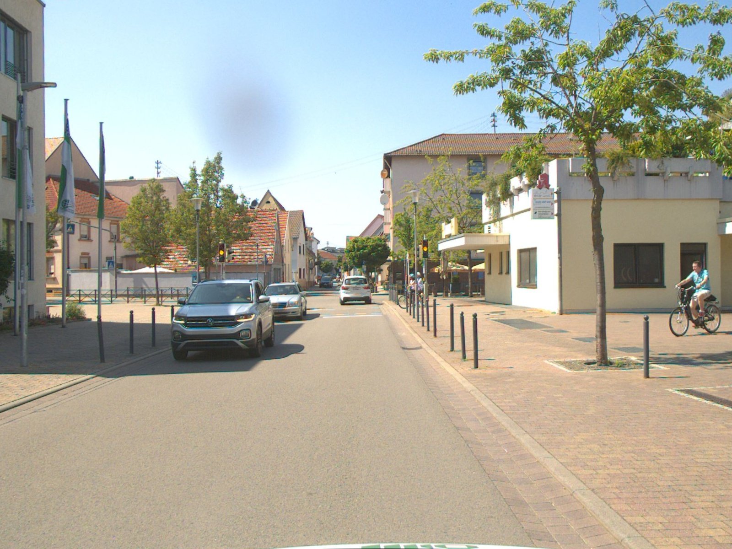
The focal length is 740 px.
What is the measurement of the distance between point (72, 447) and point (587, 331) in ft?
50.0

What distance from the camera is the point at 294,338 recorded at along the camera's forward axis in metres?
20.3

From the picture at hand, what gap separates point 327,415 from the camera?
841 cm

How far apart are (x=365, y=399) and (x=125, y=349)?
9657 millimetres

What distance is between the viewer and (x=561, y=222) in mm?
26157

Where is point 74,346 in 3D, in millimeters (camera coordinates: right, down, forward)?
(-7167, 1675, 18343)

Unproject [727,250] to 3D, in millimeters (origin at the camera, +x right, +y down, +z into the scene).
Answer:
(13686, -857, 27701)

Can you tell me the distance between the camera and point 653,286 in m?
26.6

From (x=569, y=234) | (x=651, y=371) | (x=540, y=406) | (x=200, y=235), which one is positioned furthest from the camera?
(x=200, y=235)

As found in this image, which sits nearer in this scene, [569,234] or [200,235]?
[569,234]

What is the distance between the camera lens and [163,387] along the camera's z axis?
11089 millimetres

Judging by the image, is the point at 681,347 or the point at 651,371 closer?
the point at 651,371

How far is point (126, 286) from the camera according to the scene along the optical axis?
6415 centimetres

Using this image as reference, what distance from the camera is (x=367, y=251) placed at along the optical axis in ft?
212

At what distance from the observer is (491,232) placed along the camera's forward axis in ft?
121

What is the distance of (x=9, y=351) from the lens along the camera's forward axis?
54.7 ft

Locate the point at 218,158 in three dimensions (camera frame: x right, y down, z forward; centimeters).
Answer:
(-776, -584, 3916)

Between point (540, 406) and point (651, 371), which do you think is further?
point (651, 371)

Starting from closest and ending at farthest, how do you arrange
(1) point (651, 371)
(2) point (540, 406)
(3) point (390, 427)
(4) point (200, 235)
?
(3) point (390, 427), (2) point (540, 406), (1) point (651, 371), (4) point (200, 235)

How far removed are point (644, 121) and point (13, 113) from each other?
21.1m

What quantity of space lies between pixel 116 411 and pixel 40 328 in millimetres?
15995

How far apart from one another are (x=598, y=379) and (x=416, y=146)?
60.7 metres

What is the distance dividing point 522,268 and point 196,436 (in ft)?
85.4
